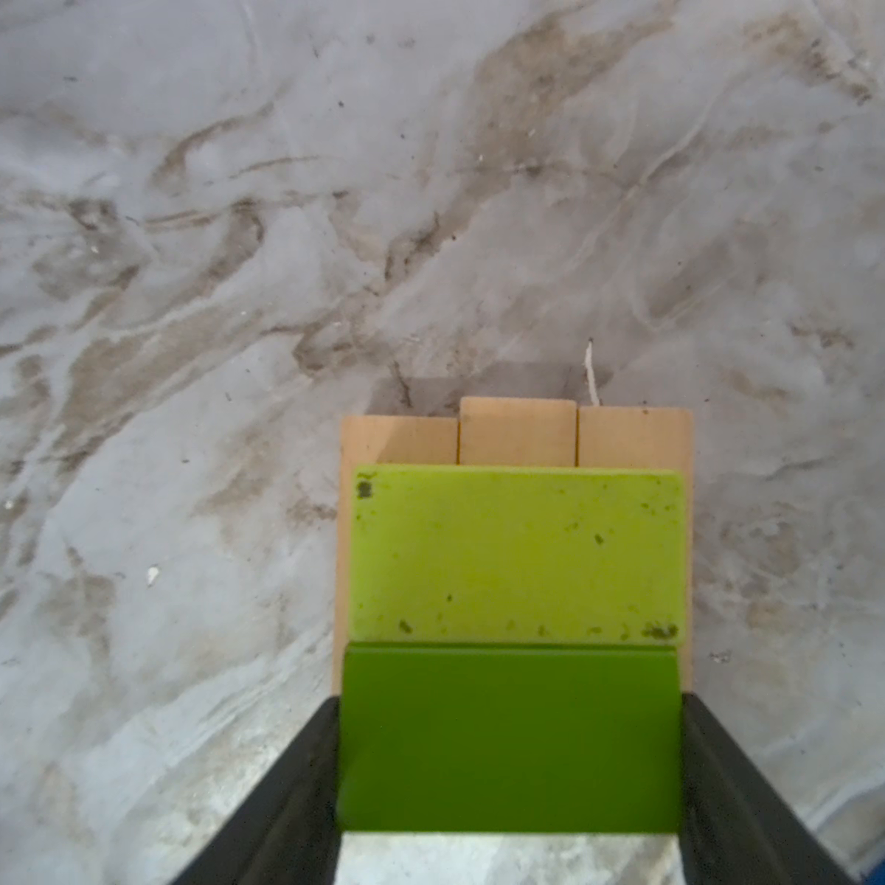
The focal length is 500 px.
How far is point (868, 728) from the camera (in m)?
0.118
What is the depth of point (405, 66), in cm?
12.2
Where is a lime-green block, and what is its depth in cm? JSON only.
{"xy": [490, 739], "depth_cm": 8.6}
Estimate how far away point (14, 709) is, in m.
0.114
